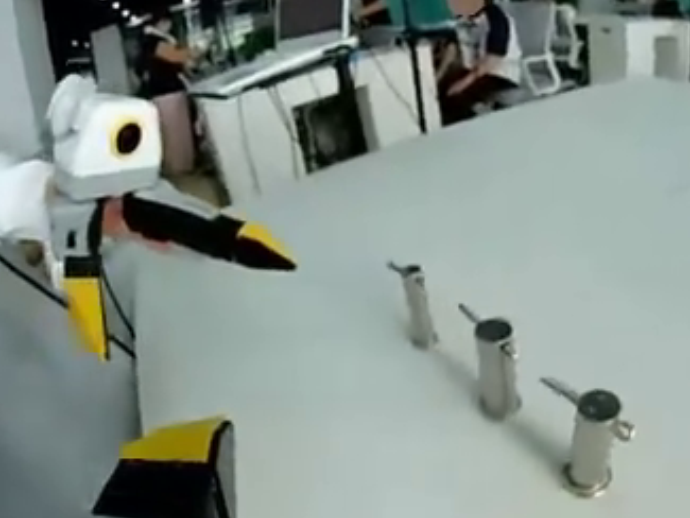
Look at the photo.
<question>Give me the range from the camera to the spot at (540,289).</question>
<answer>~32.8 cm.</answer>
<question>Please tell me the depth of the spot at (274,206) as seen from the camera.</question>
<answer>~60.7 cm.</answer>
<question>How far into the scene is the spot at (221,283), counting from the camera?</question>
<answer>~46.3 cm.</answer>
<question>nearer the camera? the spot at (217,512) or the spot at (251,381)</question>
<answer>The spot at (217,512).</answer>
